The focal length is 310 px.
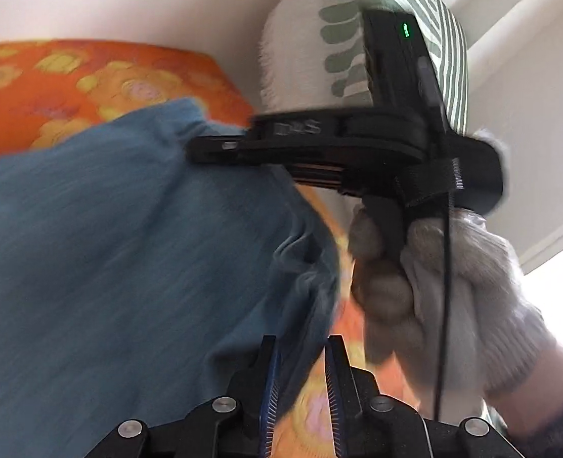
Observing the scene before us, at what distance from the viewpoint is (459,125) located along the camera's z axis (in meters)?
0.704

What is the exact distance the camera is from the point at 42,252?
0.137m

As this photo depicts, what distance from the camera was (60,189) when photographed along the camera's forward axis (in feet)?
0.516

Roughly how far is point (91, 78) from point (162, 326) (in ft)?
1.086

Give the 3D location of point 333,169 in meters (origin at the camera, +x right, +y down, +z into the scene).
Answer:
(0.022, -0.026, 0.132)

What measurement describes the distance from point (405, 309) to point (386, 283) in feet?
0.054

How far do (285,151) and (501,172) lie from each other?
0.311 feet

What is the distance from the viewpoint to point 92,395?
11.5 cm

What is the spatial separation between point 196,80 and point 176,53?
9.4cm

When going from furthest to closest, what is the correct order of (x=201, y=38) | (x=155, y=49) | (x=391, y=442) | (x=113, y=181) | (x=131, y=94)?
(x=201, y=38) > (x=155, y=49) > (x=131, y=94) > (x=113, y=181) > (x=391, y=442)

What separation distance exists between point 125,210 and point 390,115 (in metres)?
0.144

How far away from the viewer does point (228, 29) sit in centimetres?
48.4

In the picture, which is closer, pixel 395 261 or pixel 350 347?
pixel 395 261

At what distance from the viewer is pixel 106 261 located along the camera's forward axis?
14.9 centimetres

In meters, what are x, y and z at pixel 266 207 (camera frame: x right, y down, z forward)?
(-0.008, -0.012, 0.177)

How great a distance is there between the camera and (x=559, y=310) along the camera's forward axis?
88.2 cm

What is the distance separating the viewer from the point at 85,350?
125 millimetres

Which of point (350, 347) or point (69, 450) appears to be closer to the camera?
point (69, 450)

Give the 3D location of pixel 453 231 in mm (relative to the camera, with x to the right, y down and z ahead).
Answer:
(74, 0, 121)

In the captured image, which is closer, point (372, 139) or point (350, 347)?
point (372, 139)

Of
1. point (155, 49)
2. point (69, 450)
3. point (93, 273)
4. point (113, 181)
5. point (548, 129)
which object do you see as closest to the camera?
point (69, 450)

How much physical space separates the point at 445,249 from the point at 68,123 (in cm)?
32.7

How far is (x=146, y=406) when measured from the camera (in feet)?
0.395
